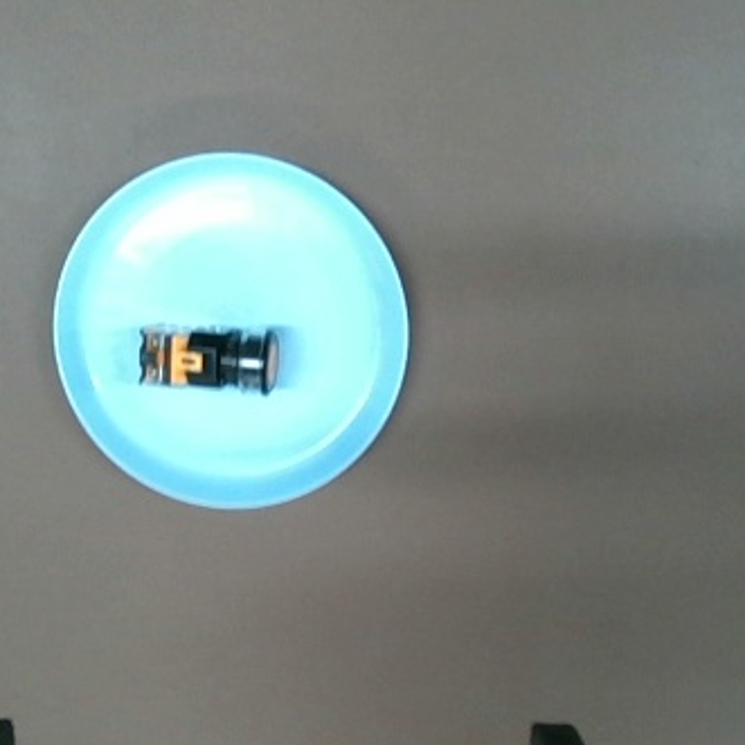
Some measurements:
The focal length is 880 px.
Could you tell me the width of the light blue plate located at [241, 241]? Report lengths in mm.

184mm.

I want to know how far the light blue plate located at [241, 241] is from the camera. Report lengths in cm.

45.6cm.

